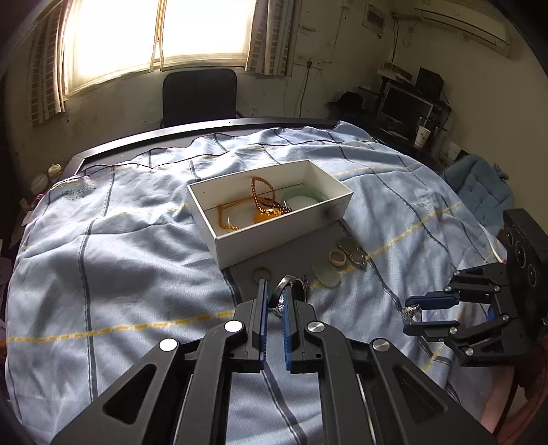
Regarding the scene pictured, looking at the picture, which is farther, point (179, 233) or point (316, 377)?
point (179, 233)

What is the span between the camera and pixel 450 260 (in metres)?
0.26

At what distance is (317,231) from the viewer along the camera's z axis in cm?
26.3

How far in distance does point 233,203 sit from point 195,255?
94 mm

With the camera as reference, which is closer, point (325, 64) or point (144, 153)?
point (144, 153)

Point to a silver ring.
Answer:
[278,291]

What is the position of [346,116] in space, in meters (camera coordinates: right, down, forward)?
(0.520, -0.846, 1.297)

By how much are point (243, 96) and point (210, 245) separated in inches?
49.20

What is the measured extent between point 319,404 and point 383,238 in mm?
229

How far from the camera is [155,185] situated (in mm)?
278

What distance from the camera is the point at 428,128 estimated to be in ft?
3.17

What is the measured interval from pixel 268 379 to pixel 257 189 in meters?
0.23

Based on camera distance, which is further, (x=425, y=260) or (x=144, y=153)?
(x=144, y=153)

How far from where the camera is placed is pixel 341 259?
235mm

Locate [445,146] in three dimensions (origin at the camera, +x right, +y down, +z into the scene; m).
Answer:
(1.188, -0.607, 1.018)

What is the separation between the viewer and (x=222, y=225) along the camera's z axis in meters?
0.24

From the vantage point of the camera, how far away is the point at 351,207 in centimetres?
30.5

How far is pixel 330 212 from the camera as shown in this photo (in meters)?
0.25
